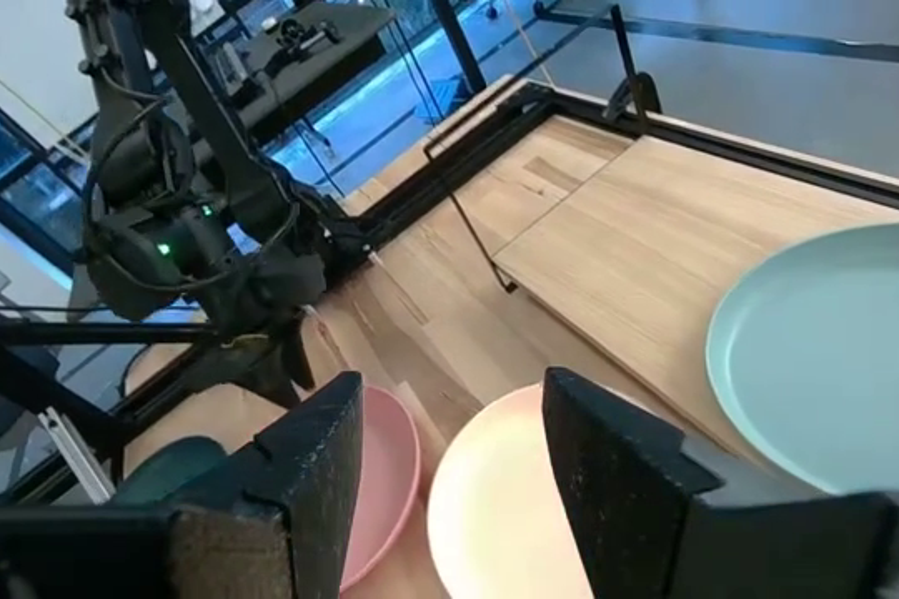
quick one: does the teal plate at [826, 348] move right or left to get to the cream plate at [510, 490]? Left
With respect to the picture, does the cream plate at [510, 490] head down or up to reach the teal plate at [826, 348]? Up
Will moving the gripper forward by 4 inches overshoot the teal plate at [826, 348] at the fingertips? No
